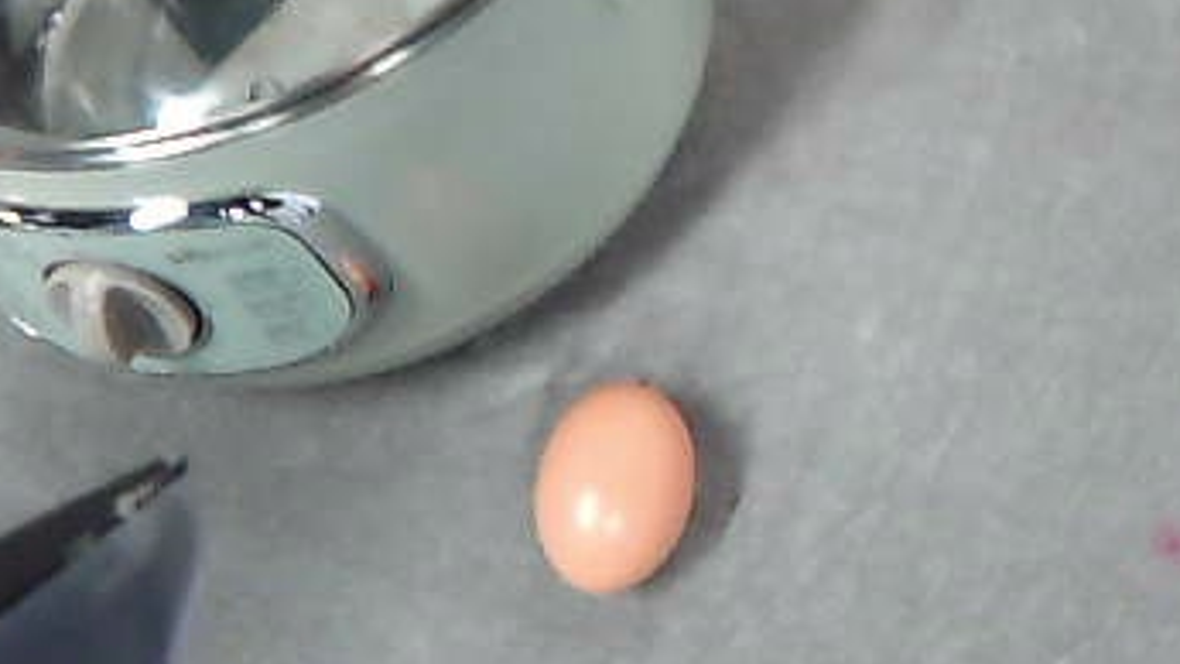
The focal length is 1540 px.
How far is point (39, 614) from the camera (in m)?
0.099
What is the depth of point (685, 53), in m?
0.463
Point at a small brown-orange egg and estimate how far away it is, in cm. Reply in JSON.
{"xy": [617, 467], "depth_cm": 40.7}
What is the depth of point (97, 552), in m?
0.106
